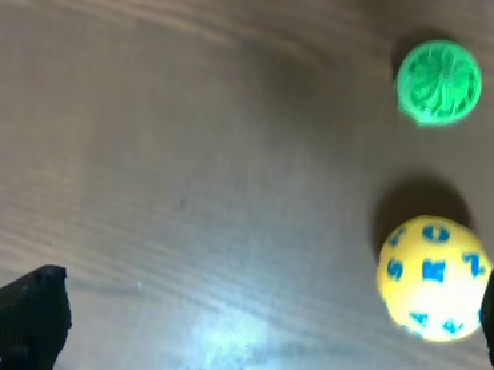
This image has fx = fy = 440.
Input: From the camera, how far is the yellow lettered ball at pixel 433,258? Report lengths in inches.
Output: about 8.9 in
Input: I need the actual distance from the green ball at pixel 439,76 to the yellow lettered ball at pixel 433,258, not the on-screen one. Report lengths in inches.
Output: about 4.4 in
Input: Does the width of the green ball at pixel 439,76 exceed 3.4 in? Write 1 for yes and 0 for no.
Output: 0
Input: Give me the depth of the green ball at pixel 439,76. Report lengths in inches.
Output: about 10.5 in
